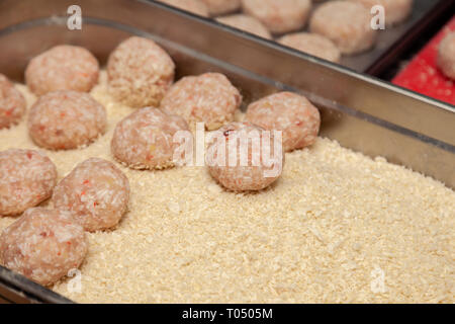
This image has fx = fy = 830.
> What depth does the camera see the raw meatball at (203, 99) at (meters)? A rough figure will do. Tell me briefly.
Around 0.57 m.
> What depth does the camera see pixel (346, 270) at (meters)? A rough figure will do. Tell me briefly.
Around 0.48 m.
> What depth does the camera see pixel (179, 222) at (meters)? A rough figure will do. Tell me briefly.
Around 0.51 m.
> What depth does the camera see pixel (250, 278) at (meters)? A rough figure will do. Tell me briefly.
Around 0.48 m.
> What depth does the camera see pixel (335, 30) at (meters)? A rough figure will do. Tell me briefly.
Around 0.64 m.
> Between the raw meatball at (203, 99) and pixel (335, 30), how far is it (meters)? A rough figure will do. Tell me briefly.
roughly 0.14 m
